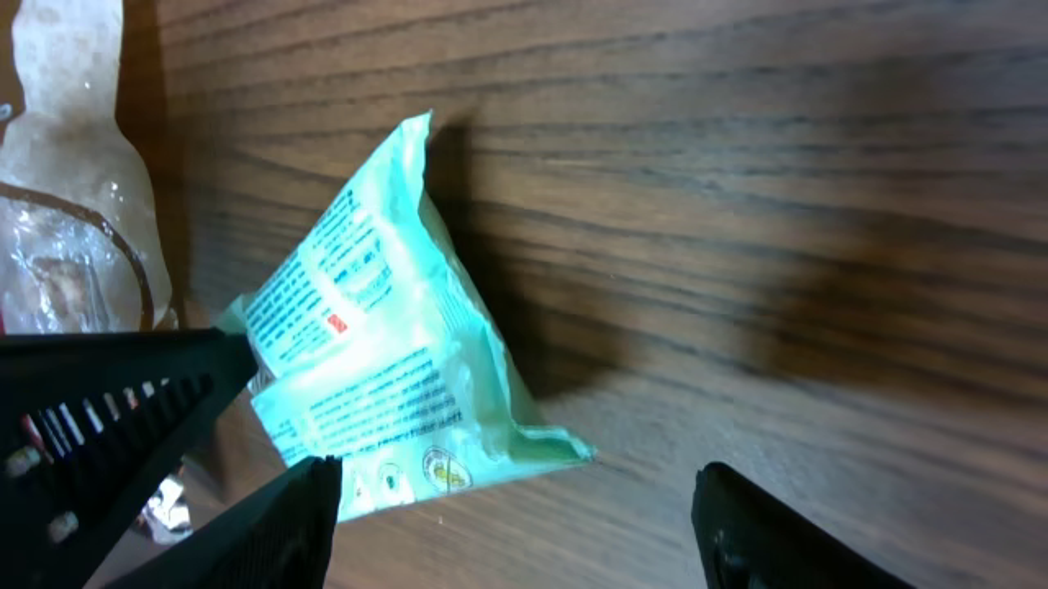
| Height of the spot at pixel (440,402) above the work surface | 27 mm |
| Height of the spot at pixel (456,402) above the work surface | 27 mm |
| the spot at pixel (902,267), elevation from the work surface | 0 mm |
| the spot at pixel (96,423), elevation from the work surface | 53 mm |
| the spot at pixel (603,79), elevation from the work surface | 0 mm |
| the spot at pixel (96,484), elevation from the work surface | 59 mm |
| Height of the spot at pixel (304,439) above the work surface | 21 mm |
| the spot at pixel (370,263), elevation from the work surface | 24 mm |
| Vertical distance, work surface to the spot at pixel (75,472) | 62 mm |
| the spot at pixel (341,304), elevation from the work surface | 23 mm |
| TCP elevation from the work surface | 40 mm |
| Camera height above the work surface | 108 mm |
